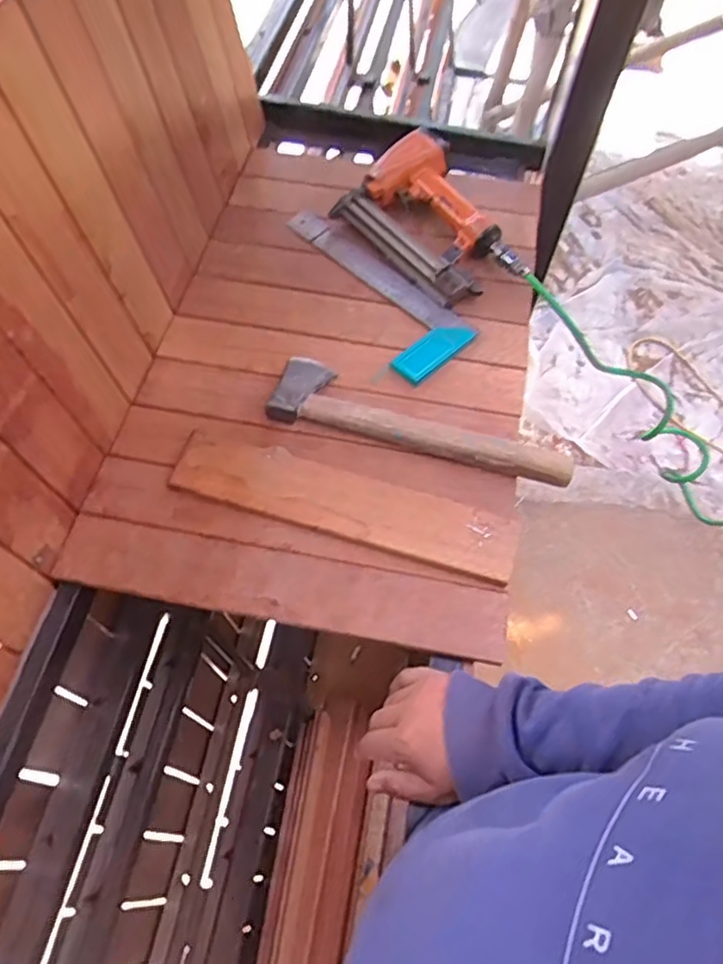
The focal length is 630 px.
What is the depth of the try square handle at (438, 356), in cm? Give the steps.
Opposite edges: (401, 378), (467, 327)
True size ≈ 9.2 cm
Size in pixels = √((467 − 401)² + (378 − 327)²) = 83 px
Distance from the camera = focal length × true size ÷ size in pixels = 630 × 9.2 ÷ 83 = 69.8 cm
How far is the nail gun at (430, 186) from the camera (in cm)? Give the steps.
Opposite edges: (389, 147), (526, 278)
True size ≈ 23.2 cm
Size in pixels = √((526 − 389)² + (278 − 147)²) = 190 px
Distance from the camera = focal length × true size ÷ size in pixels = 630 × 23.2 ÷ 190 = 76.9 cm
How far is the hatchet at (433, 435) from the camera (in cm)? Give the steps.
Opposite edges: (274, 389), (571, 461)
True size ≈ 31.5 cm
Size in pixels = √((571 − 274)² + (461 − 389)²) = 306 px
Distance from the camera = focal length × true size ÷ size in pixels = 630 × 31.5 ÷ 306 = 64.9 cm
